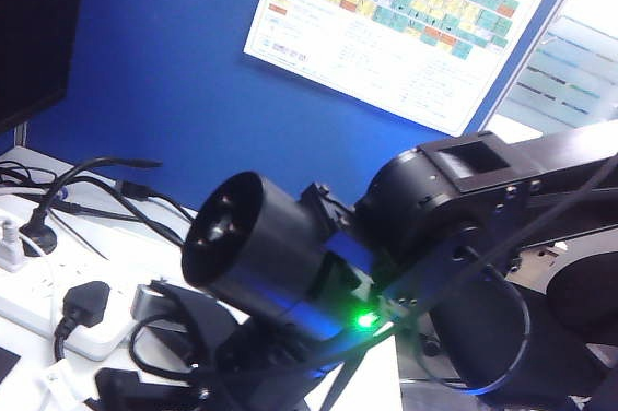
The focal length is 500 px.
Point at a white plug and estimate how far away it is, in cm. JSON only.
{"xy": [7, 255], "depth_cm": 42.2}
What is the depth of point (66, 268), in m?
0.451
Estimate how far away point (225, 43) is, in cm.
61.1
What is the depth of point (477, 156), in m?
0.255
